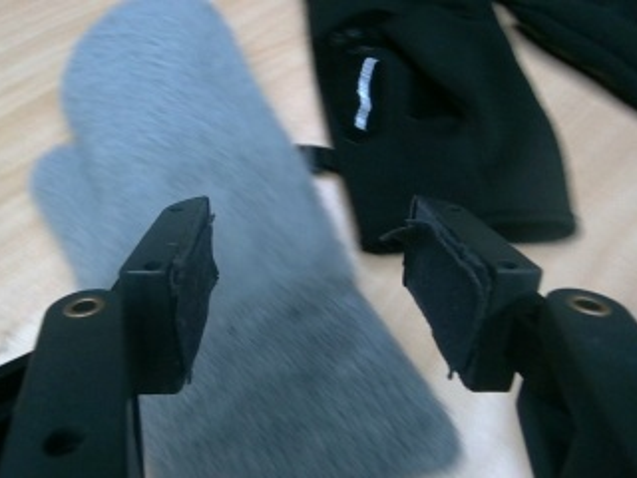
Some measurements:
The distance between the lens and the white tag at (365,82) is 19.4 cm.
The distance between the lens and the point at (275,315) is 14.8 cm.
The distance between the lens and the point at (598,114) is 20.7 cm.
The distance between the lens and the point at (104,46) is 19.8 cm.
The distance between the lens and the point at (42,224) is 16.8 cm.
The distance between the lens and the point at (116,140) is 17.5 cm.
